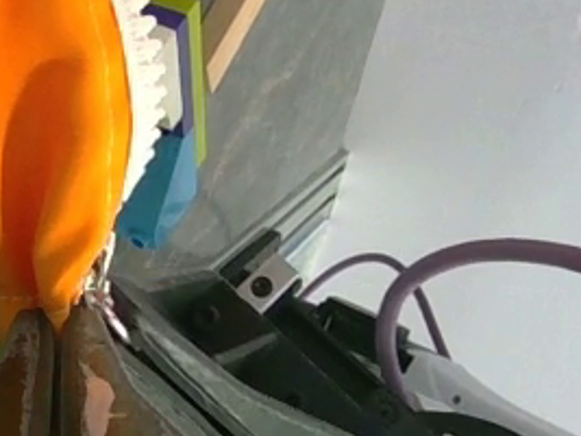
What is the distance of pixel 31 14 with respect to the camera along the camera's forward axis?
0.424ft

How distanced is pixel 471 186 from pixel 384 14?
0.573ft

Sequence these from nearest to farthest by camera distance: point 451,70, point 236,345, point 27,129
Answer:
1. point 27,129
2. point 236,345
3. point 451,70

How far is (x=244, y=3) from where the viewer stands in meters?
0.463

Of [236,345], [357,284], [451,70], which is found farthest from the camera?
[357,284]

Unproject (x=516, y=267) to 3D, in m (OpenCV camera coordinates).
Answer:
(0.198, 0.044, 0.928)

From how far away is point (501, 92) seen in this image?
87.6 centimetres

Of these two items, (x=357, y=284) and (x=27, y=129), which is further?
(x=357, y=284)

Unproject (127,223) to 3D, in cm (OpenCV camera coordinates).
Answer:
(-7.2, 0.2, 41.1)

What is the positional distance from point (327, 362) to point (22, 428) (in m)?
0.174

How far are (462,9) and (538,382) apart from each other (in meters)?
0.354

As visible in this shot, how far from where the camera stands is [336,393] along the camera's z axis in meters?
0.249

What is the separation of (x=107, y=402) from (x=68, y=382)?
1.0 cm

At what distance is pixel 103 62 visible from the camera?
12.8cm

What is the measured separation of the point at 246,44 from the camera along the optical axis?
534mm

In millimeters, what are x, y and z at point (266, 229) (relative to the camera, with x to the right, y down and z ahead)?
(-22, 9, 748)

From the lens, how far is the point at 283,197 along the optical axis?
760 millimetres

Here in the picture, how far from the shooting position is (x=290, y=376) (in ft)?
0.810

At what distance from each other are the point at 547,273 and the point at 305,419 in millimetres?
734

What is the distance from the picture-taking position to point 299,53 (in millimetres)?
650

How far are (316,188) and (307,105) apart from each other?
16.0 cm

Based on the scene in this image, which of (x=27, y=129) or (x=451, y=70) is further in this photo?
(x=451, y=70)
